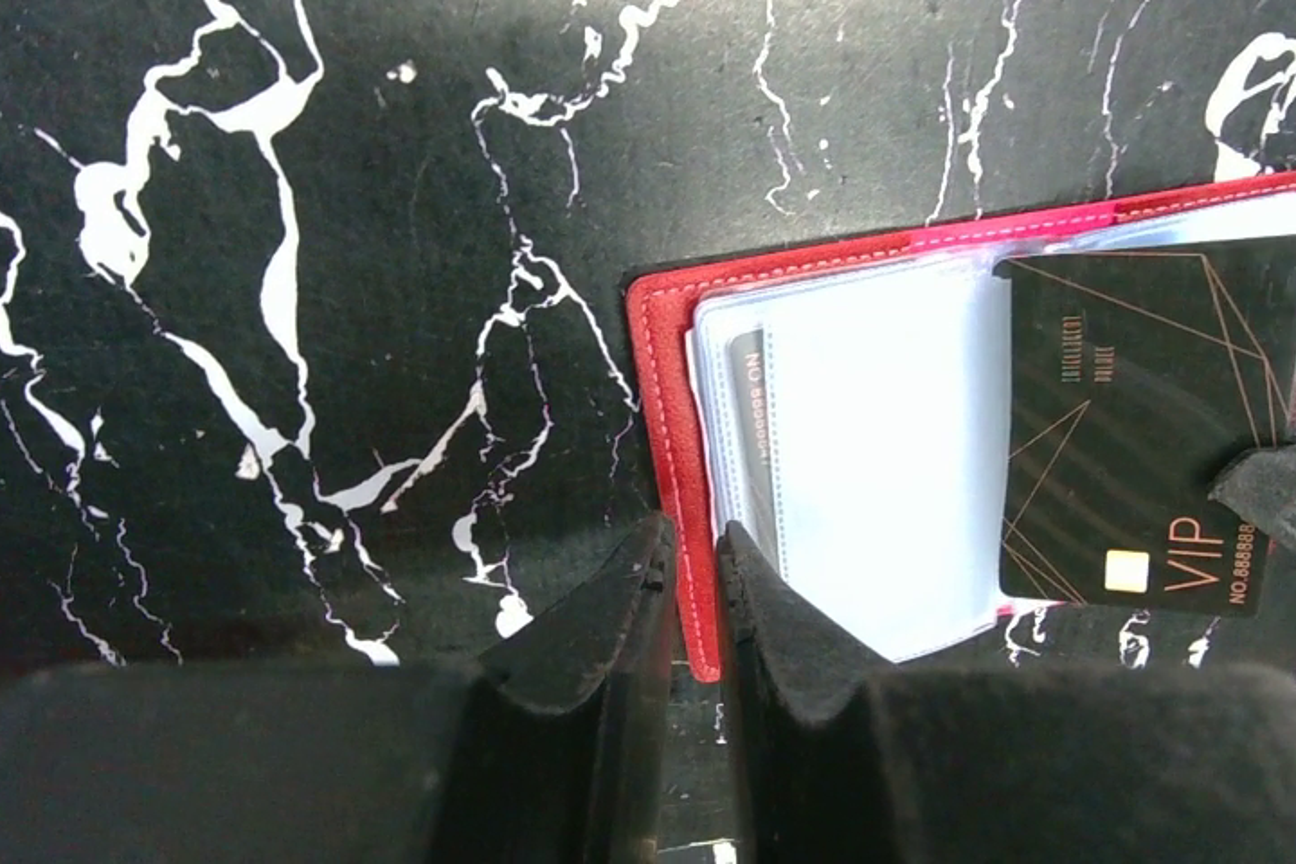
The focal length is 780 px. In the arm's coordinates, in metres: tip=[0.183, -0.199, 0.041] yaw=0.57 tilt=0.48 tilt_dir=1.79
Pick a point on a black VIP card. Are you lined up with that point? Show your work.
Black VIP card: pixel (1154, 333)
Spot straight below the gripper: (674, 475)
Gap right in the image ≈ 0.091 m
Gap up in the image ≈ 0.034 m
Image right, in the arm's axes = (cos(yaw), sin(yaw)) = (cos(0.57), sin(0.57)) = (0.842, 0.540)
Image up, in the arm's axes = (-sin(yaw), cos(yaw)) = (-0.540, 0.842)
Move = gap right × image right + gap up × image up = 0.091 × (0.842, 0.540) + 0.034 × (-0.540, 0.842) = (0.058, 0.078) m
New position = tip + move = (0.183, -0.199) + (0.058, 0.078) = (0.241, -0.121) m
Distance to move = √(0.058² + 0.078²) = 0.097 m
Lined up (within 0.02 m)? 0.097 ≥ 0.02, so no
